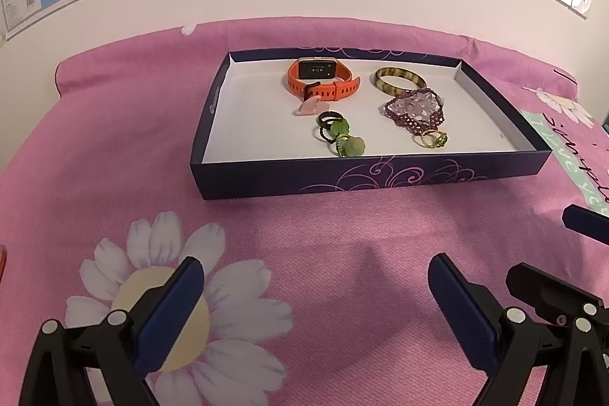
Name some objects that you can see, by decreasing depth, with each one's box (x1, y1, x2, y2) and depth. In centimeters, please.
1. orange smartwatch: [287, 57, 361, 101]; 29.4 cm
2. green brown bangle: [374, 67, 427, 98]; 27.4 cm
3. pink stone: [298, 95, 329, 115]; 24.2 cm
4. green stone ring: [415, 129, 448, 149]; 23.2 cm
5. dark blue shallow box: [190, 48, 551, 199]; 21.8 cm

